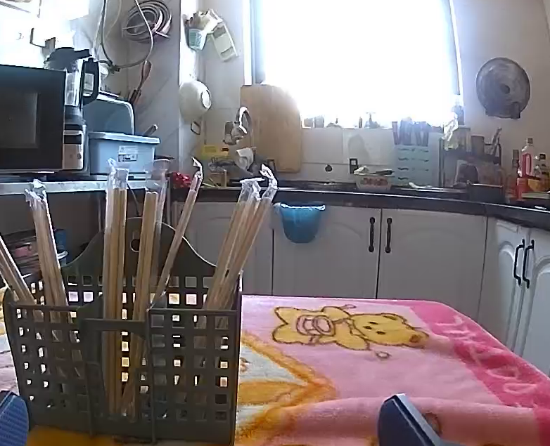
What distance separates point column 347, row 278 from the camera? 1.61 m.
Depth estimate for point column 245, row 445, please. 0.29 m.
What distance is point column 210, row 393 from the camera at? 0.28 m.
